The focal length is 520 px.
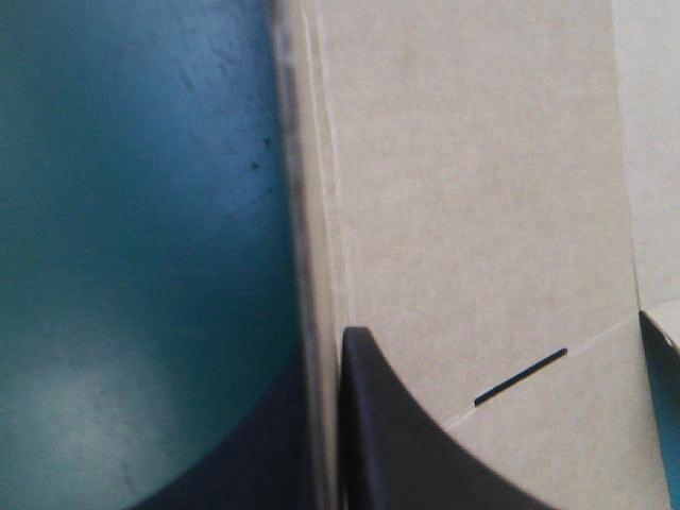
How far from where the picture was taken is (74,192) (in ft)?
0.735

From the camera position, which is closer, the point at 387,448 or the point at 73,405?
the point at 387,448

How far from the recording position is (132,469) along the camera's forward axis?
0.224 metres

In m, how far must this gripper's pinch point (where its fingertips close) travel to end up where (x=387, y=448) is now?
0.049

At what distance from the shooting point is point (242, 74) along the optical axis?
0.236 metres

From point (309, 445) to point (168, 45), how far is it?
0.206 metres

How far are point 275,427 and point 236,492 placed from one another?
0.017 metres

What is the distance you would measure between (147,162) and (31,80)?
0.058 m

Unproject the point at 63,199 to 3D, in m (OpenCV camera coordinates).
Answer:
(-0.115, -0.013, 0.224)

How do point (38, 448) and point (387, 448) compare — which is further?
point (38, 448)

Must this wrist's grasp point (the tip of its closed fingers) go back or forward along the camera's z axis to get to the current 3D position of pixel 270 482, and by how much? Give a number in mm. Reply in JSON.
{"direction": "back", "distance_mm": 57}

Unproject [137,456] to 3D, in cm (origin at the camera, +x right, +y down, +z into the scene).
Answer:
(-8.4, 9.6, 22.4)

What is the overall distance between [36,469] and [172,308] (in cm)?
8.5

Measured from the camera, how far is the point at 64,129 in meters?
0.225

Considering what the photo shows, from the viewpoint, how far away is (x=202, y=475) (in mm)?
64

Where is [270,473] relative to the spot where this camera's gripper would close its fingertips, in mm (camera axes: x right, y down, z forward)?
(-10, -2, -55)

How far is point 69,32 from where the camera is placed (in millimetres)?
226

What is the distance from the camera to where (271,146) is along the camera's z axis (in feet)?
0.775

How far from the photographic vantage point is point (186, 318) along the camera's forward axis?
22.8 cm

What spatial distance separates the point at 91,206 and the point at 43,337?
0.190 feet

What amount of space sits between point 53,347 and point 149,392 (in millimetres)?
43

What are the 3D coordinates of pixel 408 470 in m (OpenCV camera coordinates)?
(0.009, 0.030, 0.066)

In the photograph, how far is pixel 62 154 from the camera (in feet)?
0.735

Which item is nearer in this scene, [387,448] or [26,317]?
[387,448]

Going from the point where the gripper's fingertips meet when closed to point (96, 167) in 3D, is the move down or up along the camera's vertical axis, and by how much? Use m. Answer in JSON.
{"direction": "up", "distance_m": 0.058}
